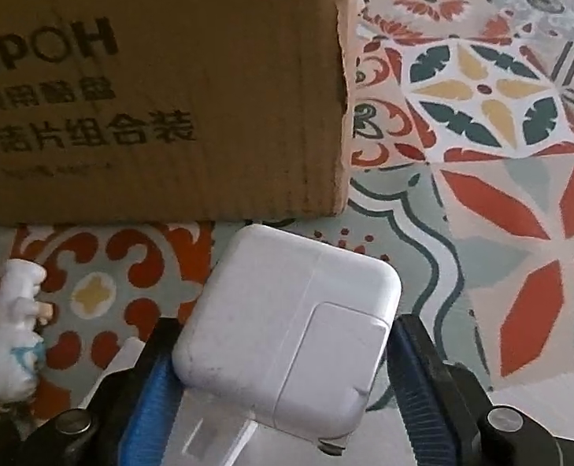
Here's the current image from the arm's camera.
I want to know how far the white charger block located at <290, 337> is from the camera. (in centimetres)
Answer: 10.1
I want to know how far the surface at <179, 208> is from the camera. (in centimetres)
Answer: 17.7
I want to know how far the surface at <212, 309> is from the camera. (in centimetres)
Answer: 10.4
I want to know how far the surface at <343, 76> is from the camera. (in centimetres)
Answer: 12.6
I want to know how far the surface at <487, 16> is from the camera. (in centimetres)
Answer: 27.0
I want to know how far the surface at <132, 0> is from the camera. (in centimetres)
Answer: 10.7
